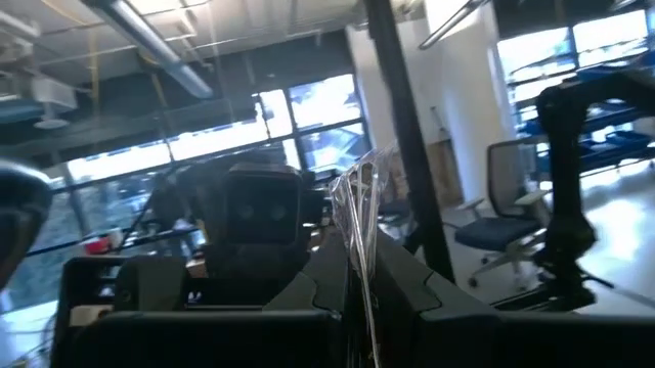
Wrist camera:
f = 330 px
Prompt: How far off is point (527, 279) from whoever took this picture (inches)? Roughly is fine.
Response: 97

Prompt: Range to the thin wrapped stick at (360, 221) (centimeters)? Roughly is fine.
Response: 10

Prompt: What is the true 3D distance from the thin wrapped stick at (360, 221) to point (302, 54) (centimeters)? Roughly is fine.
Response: 467

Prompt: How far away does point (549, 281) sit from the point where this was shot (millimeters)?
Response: 649

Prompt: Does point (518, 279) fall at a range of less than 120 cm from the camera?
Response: No

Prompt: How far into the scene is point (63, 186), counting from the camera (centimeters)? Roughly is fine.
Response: 421

